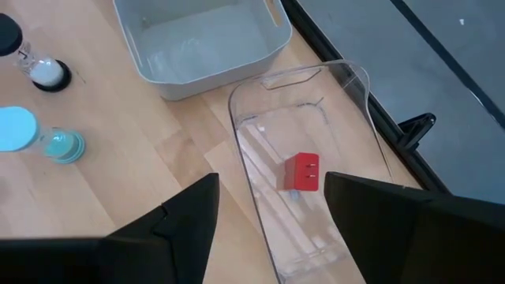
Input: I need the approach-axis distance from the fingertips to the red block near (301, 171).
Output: about 0.19 m
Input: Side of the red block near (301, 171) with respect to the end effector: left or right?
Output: right
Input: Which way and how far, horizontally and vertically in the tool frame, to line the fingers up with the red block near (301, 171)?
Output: right by 0.05 m; down by 0.09 m
